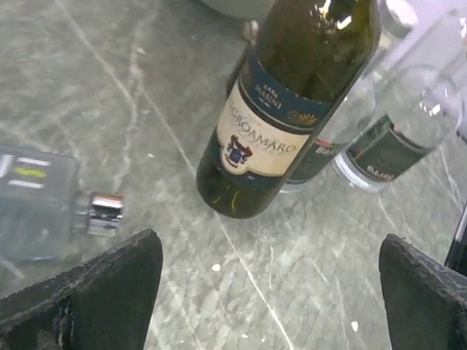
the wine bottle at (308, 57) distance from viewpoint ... 26.9 cm
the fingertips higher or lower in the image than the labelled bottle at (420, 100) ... lower
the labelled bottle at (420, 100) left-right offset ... 14.4 cm right
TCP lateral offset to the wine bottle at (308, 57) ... 1.7 cm right
